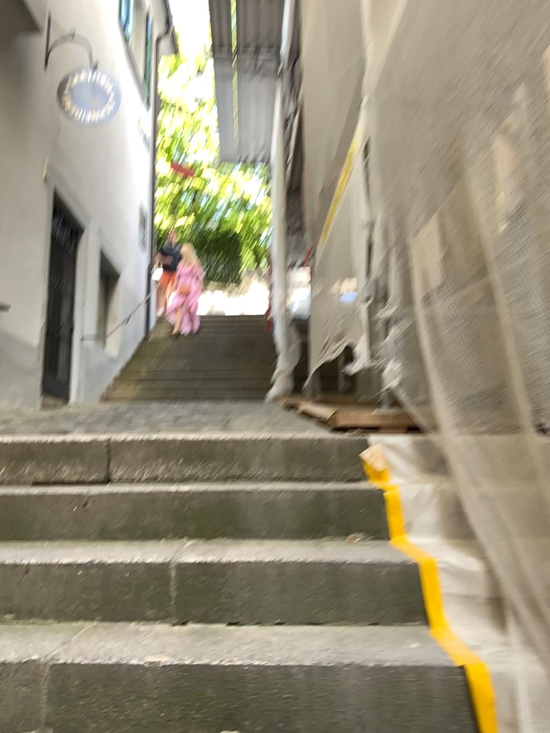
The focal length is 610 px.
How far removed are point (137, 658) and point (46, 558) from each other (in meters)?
0.48

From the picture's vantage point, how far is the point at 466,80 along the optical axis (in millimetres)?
1600

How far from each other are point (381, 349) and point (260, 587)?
126 cm

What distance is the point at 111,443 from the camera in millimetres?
2244

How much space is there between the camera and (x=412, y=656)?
136 centimetres

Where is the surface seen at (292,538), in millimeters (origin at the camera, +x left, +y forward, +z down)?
(-50, 1895, 539)

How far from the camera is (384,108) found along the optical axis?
97.4 inches

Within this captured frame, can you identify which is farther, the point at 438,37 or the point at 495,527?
the point at 438,37

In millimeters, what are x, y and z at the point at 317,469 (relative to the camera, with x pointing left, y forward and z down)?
(-155, 2264, 390)

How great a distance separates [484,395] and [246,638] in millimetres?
844

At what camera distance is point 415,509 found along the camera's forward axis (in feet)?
6.44

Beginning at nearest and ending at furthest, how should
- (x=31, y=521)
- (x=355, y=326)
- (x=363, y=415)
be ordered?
(x=31, y=521) → (x=363, y=415) → (x=355, y=326)

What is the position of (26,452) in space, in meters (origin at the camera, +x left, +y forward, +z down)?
(0.91, 2.22, 0.32)

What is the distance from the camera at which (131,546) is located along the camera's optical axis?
1.76 m

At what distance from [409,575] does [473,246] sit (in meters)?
0.90

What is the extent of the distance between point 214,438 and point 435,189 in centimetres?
114

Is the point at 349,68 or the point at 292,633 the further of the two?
the point at 349,68

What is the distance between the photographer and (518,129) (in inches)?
51.4

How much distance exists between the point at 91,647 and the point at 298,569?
550mm

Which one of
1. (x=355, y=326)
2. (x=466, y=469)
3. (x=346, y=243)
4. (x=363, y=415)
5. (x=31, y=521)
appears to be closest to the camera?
(x=466, y=469)

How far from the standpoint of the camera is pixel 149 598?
5.44ft

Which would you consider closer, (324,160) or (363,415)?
(363,415)

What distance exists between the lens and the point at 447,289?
5.91ft
